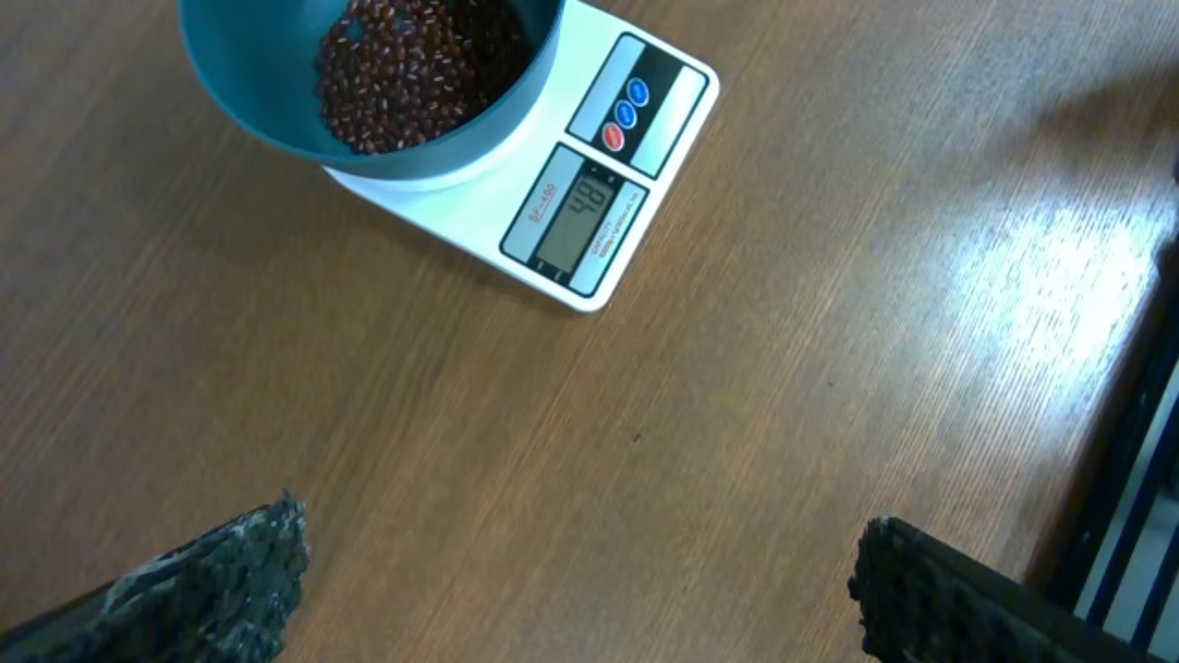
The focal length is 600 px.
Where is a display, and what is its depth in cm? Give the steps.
Location: (586, 203)
Opposite edges: (552, 264), (599, 181)
Span in pixels = sqrt((599 - 552)^2 + (264 - 181)^2) = 95 px
Real span: about 5.2 cm
Distance from the camera = focal length * real span / span in pixels = 600 * 5.2 / 95 = 32.8 cm
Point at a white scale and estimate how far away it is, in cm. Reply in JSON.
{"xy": [549, 212], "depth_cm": 31.5}
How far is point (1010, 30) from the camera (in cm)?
34.1
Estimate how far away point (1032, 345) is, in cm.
31.2
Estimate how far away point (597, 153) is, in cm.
32.0
